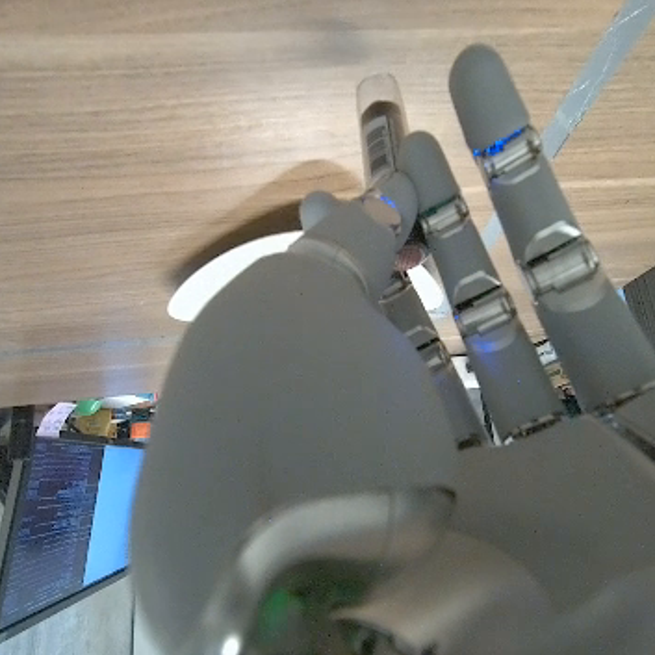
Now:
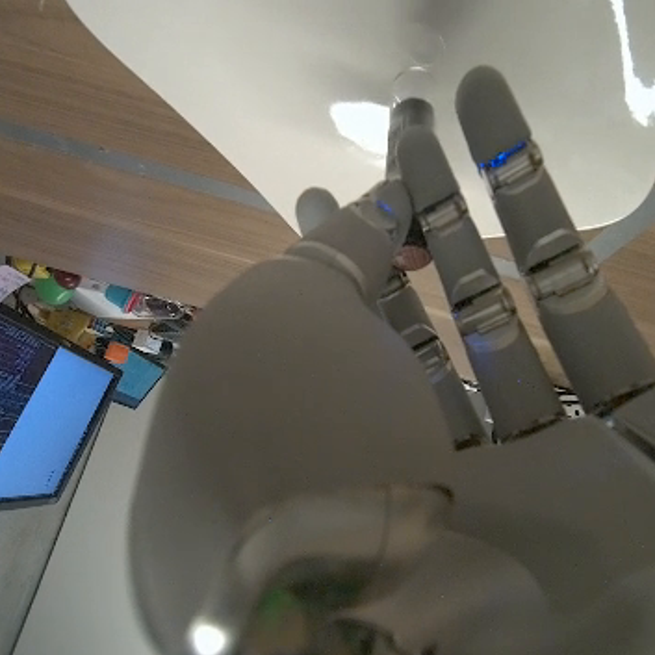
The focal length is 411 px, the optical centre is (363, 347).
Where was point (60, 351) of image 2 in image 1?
[106, 449]
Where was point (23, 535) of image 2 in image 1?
[105, 613]
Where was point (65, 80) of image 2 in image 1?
[146, 320]
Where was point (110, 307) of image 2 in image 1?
[132, 398]
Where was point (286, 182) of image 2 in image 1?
hidden
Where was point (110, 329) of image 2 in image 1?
[129, 413]
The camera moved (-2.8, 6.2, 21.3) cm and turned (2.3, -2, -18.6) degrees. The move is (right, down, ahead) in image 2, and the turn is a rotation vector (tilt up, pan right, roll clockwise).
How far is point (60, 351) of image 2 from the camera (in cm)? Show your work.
In image 1: (106, 449)
Lens distortion: small, but non-square pixels can throw off triangulation
Depth by eye ≈ 94.6 cm
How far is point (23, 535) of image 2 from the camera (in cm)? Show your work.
In image 1: (105, 613)
Lens distortion: small, but non-square pixels can throw off triangulation
Depth by eye ≈ 170.5 cm
